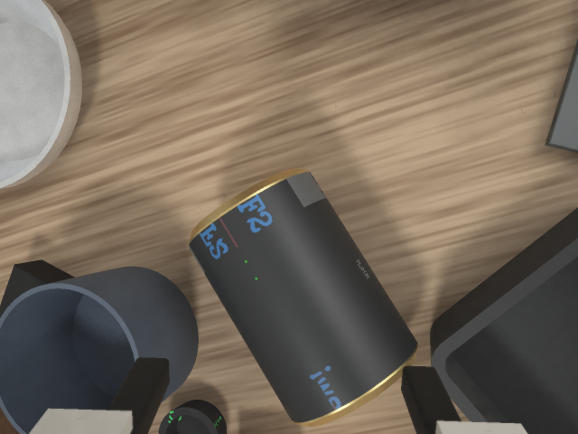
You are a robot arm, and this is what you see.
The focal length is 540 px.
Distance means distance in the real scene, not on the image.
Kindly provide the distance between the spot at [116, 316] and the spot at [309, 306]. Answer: ~3.8 in.
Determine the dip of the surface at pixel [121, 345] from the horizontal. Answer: ~0°.
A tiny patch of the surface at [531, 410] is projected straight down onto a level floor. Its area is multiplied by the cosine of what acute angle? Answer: ~0°.
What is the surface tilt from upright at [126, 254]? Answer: ~90°.
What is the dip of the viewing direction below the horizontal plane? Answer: ~76°.
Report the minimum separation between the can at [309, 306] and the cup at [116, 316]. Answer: ~1.5 in.
